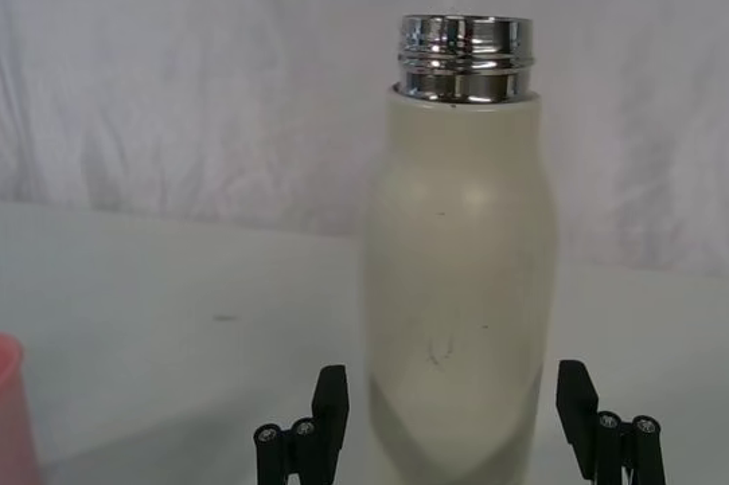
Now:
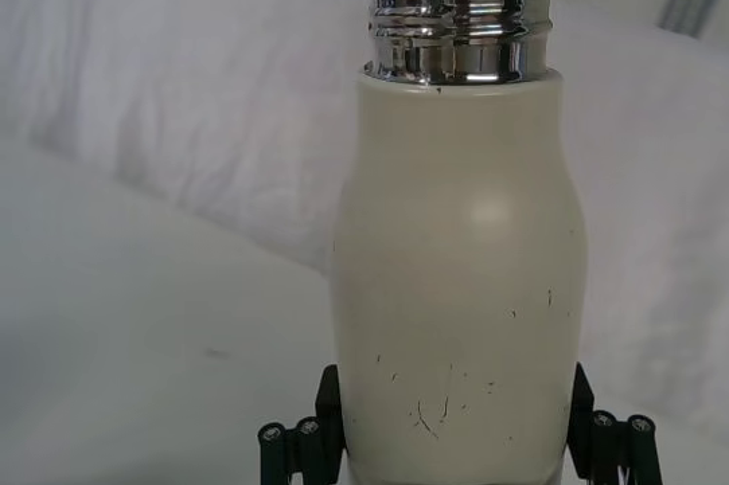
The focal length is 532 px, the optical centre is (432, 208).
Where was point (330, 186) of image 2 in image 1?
[293, 155]
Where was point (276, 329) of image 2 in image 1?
[278, 285]
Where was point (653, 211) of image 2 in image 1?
[588, 88]
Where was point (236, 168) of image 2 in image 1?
[202, 167]
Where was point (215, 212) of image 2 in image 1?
[197, 214]
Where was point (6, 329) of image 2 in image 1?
[34, 343]
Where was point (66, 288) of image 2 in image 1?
[77, 300]
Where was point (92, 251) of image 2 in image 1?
[91, 268]
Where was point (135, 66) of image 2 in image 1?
[78, 99]
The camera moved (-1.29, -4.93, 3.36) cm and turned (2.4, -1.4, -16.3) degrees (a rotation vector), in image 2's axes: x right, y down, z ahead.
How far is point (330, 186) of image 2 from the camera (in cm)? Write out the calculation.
In image 1: (293, 155)
Lens distortion: small
Without the rotation = (293, 155) rotated by (-2.4, 1.4, 16.3) degrees = (324, 143)
Parallax in y = 143 - 186 = -43 px
Pixels from centre = 143 - 208 = -65 px
Depth = (focal length * move down - pixels from centre * move ahead) / parallax = (532 * (-4.93) - (-65) * 3.36) / (-43) = (-2622.76 - (-218.4)) / (-43) = -2404.36 / (-43) = 55.9 cm
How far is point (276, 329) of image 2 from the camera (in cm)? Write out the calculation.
In image 1: (278, 285)
Lens distortion: small
Without the rotation = (278, 285) rotated by (-2.4, 1.4, 16.3) degrees = (273, 262)
Parallax in y = 262 - 329 = -67 px
Pixels from centre = 262 - 208 = 54 px
Depth = (focal length * move down - pixels from centre * move ahead) / parallax = (532 * (-4.93) - 54 * 3.36) / (-67) = (-2622.76 - 181.44) / (-67) = -2804.2 / (-67) = 41.9 cm
